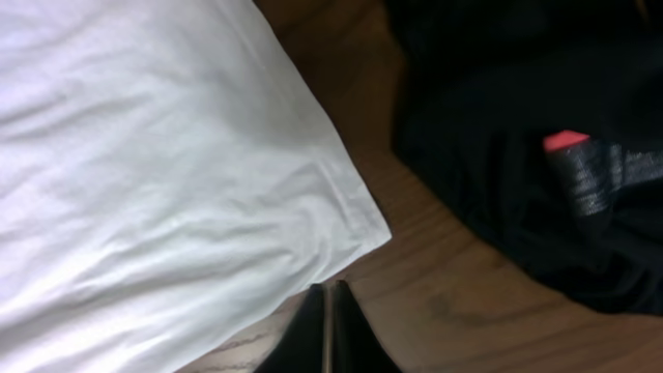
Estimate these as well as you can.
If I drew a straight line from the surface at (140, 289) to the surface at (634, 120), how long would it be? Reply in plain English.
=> The 3D distance between the surface at (140, 289) and the surface at (634, 120) comes to 11.1 inches.
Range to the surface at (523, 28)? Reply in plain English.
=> From where the picture was taken, the surface at (523, 28) is about 6.8 inches away.
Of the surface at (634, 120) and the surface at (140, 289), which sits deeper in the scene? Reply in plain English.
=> Of the pair the surface at (634, 120) and the surface at (140, 289), the one farther out is the surface at (140, 289).
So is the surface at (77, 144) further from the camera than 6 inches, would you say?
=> Yes.
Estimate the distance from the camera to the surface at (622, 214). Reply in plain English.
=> From the lens, the surface at (622, 214) is about 7.0 inches away.
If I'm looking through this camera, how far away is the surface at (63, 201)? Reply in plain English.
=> In this image, the depth of the surface at (63, 201) is roughly 7.8 inches.
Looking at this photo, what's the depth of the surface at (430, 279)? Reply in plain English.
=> In this image, the depth of the surface at (430, 279) is roughly 9.0 inches.
